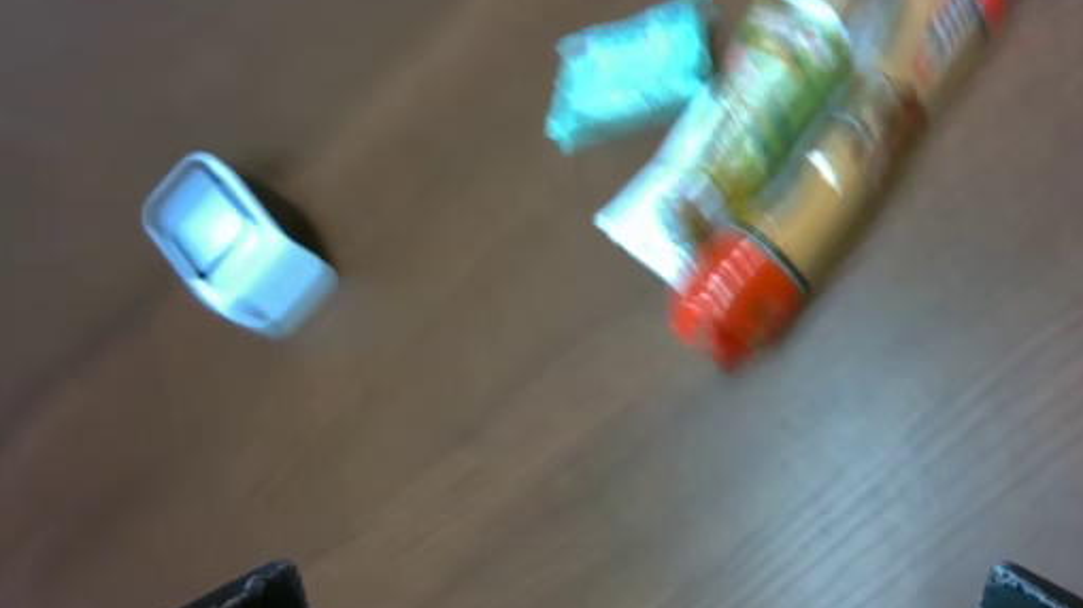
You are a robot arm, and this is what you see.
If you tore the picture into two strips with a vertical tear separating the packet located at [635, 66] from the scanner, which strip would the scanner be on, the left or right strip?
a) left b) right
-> a
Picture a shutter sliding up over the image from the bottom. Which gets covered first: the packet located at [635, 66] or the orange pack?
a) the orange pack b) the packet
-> a
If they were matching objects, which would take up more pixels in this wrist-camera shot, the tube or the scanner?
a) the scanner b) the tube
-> b
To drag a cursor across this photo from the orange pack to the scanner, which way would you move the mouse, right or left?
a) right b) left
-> b
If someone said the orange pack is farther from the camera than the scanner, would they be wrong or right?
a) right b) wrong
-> b
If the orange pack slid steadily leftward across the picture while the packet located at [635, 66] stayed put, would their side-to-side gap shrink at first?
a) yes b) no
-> a
